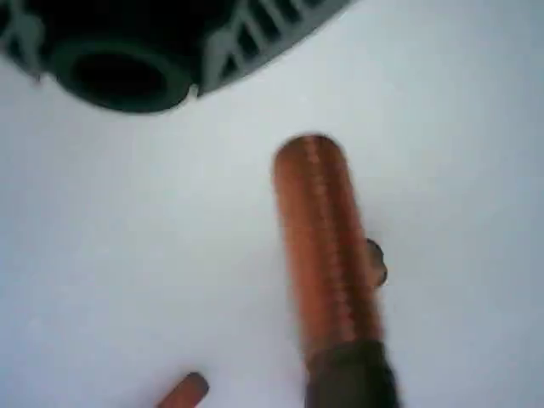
> Camera-to-spot at (541, 325) range?
About 8.4 inches
